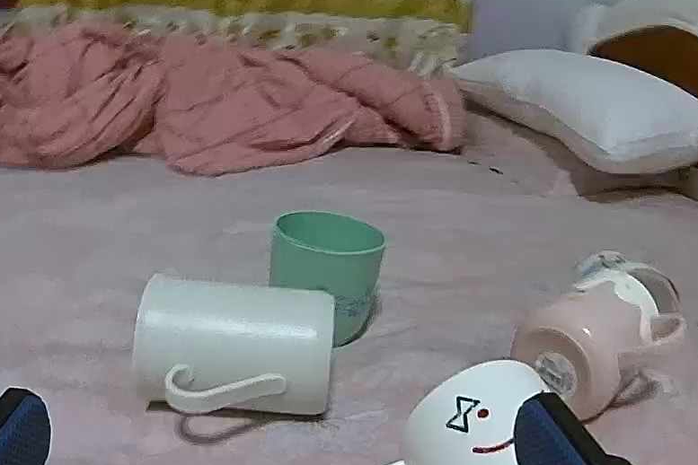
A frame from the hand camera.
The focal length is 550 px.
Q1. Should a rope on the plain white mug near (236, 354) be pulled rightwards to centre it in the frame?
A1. Yes.

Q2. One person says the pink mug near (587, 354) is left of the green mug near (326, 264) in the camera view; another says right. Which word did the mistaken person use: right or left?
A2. Left.

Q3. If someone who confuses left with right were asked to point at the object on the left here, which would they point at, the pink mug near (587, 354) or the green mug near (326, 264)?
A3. The pink mug.

